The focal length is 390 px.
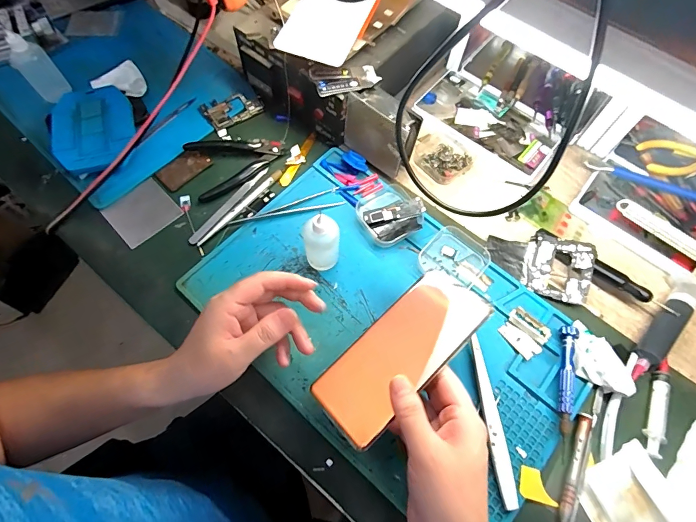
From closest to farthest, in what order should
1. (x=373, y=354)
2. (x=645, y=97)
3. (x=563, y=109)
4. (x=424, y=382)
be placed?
(x=424, y=382) < (x=373, y=354) < (x=645, y=97) < (x=563, y=109)

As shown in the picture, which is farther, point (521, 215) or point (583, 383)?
point (521, 215)

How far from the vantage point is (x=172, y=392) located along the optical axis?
32.2cm

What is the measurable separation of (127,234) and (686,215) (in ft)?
2.06

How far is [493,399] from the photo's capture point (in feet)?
1.19

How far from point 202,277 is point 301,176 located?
0.533 ft

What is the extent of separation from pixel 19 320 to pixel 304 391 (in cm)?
118.8

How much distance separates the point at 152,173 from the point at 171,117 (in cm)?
8.7

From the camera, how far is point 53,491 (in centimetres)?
26.3

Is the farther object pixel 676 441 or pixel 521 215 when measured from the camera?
pixel 521 215

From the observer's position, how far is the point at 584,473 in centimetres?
34.0

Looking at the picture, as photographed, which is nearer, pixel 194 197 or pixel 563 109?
pixel 194 197

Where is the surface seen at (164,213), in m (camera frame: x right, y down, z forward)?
(-0.208, -0.054, 0.439)

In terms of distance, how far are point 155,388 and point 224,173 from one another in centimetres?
25.6

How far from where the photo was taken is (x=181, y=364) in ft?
1.05

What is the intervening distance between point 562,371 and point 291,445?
10.49 inches

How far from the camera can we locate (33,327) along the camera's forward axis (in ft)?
3.72

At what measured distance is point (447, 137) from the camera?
1.609 feet

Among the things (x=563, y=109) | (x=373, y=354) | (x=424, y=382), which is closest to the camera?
(x=424, y=382)

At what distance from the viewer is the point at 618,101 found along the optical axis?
0.42m

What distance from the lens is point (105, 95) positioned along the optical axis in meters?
0.47

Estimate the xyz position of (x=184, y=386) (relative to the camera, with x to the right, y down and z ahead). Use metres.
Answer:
(-0.135, 0.104, 0.320)

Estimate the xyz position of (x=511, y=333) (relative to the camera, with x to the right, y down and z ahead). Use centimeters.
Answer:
(16.6, 7.4, 39.2)
